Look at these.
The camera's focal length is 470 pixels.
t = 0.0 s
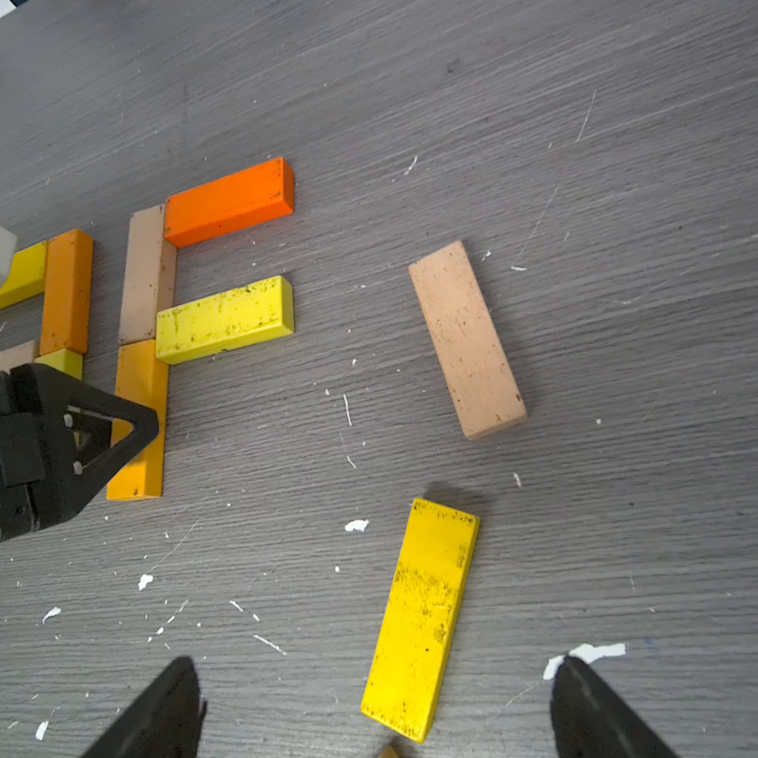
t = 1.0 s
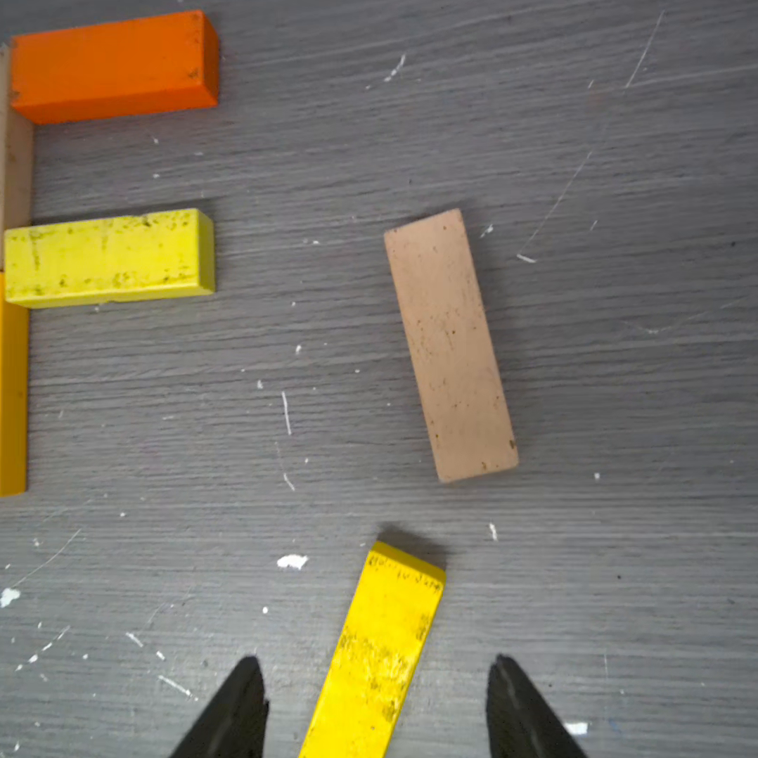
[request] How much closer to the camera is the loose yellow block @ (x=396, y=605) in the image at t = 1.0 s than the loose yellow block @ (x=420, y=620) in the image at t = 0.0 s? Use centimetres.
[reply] 3 centimeters
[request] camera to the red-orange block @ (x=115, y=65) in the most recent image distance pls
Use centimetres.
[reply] about 20 centimeters
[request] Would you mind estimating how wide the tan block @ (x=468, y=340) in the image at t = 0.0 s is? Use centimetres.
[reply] about 3 centimeters
